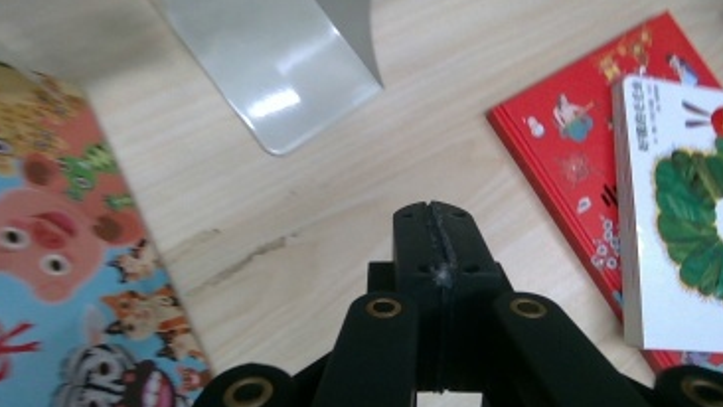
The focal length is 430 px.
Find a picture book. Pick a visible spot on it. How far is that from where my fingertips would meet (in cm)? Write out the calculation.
Where the fingertips would meet: at (427, 238), depth: about 11.4 cm
Picture book: at (716, 271), depth: about 26.7 cm
Ahead = object depth - fingertip depth = 26.7 - 11.4 = 15.3 cm
Right of the fingertips: about 19.5 cm
Down from the fingertips: about 3.2 cm
Total distance = sqrt(ahead^2 + right^2 + down^2) = sqrt(15.3^2 + 19.5^2 + 3.2^2) = 25.0 cm
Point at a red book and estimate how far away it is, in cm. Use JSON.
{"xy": [552, 121], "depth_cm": 28.5}
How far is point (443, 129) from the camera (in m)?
0.281
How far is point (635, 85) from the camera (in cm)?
29.0
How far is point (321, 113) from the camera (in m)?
0.267
